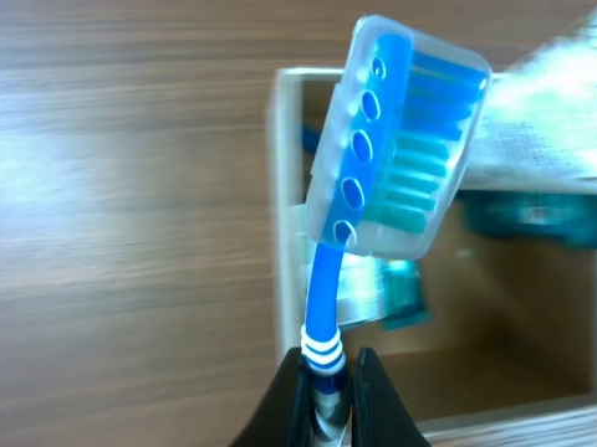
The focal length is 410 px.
> Depth difference? point x=343, y=20 vs. point x=479, y=142. No need to be exact.
Around 99 mm deeper.
> Quick one: depth of point x=228, y=143? No need to be exact.
282 mm or so.
> Calculate the distance from point x=343, y=20 to point x=475, y=328. No need to be exact.
It's about 256 mm.
